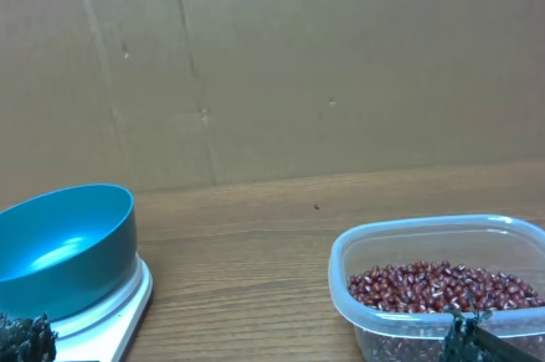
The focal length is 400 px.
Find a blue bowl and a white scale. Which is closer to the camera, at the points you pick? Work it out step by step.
Blue bowl: at (11, 279), depth ≈ 29.6 cm
White scale: at (94, 331), depth ≈ 34.7 cm
Compare the depths: 29.6 < 34.7
Closer: blue bowl
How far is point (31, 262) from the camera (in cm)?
42.4
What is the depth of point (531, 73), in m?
0.529
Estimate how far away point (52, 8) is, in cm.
57.5
